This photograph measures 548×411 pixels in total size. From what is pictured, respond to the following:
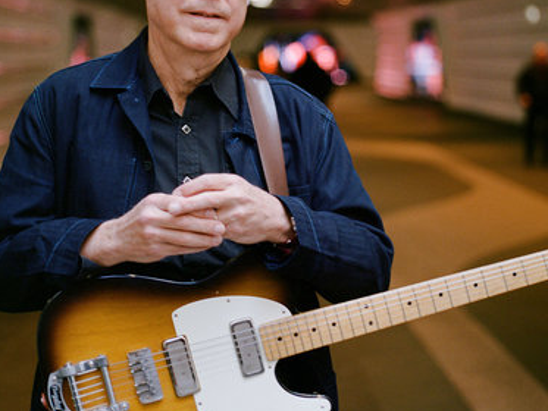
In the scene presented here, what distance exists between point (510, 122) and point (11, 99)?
11225 millimetres

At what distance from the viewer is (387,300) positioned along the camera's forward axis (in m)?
1.62

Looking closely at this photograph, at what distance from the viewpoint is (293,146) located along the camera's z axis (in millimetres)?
1651

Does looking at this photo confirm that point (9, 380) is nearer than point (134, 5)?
Yes

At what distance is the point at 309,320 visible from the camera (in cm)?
158

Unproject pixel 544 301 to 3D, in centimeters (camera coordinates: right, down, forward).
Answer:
(188, 67, 548)

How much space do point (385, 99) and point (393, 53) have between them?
10.4ft

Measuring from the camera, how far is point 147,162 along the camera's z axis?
1.55 m

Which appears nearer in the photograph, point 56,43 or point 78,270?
point 78,270

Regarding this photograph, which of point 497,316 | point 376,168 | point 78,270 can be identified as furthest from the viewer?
point 376,168

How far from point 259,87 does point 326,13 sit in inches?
1109

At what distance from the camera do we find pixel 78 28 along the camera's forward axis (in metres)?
18.0

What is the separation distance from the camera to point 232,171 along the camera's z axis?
1.59 meters

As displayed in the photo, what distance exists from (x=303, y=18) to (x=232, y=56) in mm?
30669

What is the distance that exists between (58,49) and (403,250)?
11843 mm

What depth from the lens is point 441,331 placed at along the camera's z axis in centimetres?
512

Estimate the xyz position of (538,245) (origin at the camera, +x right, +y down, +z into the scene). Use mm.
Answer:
(2186, 332, 6494)

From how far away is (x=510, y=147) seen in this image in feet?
45.3

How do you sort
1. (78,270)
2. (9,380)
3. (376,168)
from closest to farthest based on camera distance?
(78,270) < (9,380) < (376,168)

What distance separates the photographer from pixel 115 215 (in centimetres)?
155

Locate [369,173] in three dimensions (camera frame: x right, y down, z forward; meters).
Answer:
(1.34, -0.45, 10.96)

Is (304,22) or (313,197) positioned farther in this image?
(304,22)

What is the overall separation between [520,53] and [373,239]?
17336mm
